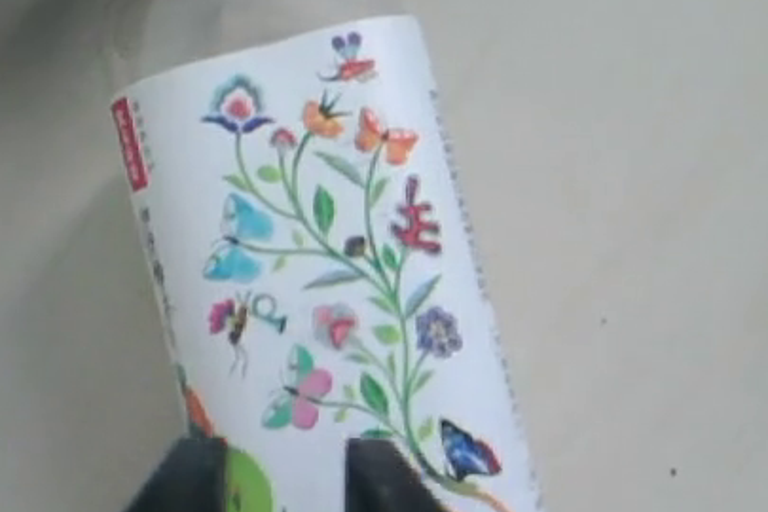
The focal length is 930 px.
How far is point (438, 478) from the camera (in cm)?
16.0
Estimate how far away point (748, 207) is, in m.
0.220
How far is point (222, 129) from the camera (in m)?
0.160
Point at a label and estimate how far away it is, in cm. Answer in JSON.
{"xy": [329, 311], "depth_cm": 15.9}
